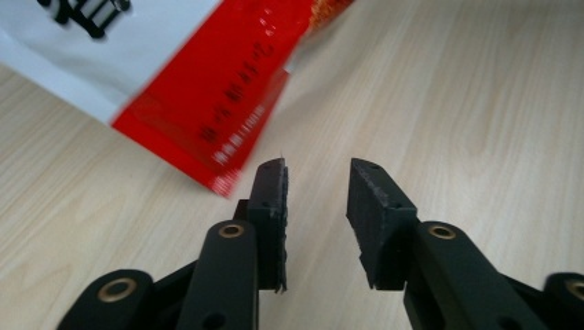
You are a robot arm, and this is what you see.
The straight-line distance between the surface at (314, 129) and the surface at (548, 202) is 0.130 m.
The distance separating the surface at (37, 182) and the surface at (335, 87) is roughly 0.185 m.
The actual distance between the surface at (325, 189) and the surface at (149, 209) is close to 0.096 m.
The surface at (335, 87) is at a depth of 0.191 m.
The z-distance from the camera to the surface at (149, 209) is 0.161 m.
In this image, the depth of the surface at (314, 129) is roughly 0.179 m.
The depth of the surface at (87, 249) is 0.153 m.
